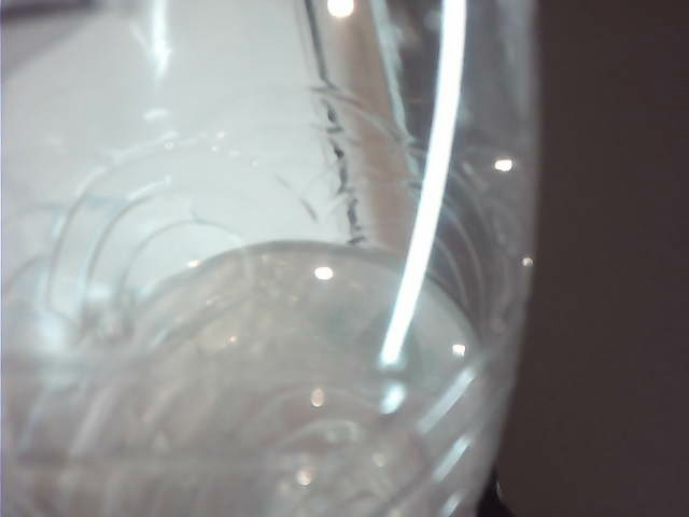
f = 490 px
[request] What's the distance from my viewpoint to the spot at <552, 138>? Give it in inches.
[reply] 15.7 inches
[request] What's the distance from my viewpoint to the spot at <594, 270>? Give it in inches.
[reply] 14.7 inches
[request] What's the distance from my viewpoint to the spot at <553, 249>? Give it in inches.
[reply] 15.4 inches
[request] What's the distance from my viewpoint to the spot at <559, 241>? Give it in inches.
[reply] 15.3 inches
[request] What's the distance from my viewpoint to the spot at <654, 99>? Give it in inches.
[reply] 14.1 inches
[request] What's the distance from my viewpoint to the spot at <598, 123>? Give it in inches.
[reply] 15.0 inches
